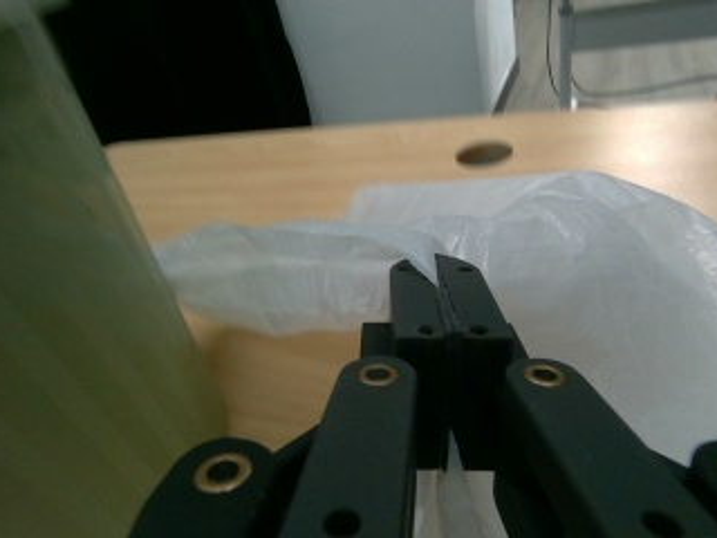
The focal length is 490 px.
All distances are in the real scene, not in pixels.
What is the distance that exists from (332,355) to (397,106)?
1.760 meters

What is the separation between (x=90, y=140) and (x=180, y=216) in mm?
302

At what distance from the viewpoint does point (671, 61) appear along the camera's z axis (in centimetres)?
194.1

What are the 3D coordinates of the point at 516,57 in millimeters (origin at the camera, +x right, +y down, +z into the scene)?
(753, -1008, 2263)

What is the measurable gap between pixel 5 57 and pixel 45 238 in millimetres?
49

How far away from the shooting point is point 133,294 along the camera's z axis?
0.599ft

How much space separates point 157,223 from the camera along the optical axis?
46.0cm

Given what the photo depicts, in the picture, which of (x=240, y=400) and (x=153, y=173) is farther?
(x=153, y=173)

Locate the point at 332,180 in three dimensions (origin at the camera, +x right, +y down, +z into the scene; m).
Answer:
(-0.022, -0.080, 0.444)

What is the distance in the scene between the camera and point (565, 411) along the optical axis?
0.061m

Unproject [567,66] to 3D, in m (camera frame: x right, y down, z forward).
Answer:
(0.724, -0.701, 1.631)

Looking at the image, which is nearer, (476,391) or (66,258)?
(476,391)

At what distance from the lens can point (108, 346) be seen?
0.561ft

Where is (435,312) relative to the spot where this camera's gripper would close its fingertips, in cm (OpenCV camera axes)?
(-0.2, 0.2, -2.3)

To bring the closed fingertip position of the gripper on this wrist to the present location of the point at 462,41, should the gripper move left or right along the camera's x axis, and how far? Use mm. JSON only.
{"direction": "right", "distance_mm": 344}

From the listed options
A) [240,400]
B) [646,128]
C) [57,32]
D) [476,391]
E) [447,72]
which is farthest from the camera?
[447,72]

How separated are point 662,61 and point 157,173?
2.193m

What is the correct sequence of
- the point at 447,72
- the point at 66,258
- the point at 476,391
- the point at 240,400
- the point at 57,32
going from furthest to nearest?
the point at 447,72, the point at 57,32, the point at 240,400, the point at 66,258, the point at 476,391

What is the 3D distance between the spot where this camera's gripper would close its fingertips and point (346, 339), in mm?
170

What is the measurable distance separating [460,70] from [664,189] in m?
1.557

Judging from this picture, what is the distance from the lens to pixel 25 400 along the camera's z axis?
14.5 cm

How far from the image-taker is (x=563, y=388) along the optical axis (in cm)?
6.6

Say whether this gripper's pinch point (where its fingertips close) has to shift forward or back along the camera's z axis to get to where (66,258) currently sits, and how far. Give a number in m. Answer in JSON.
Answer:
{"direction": "forward", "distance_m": 0.042}

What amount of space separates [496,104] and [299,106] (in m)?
0.782

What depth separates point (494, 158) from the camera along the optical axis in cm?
40.5

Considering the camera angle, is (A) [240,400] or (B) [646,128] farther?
(B) [646,128]

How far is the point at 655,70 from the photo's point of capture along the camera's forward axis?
1916 mm
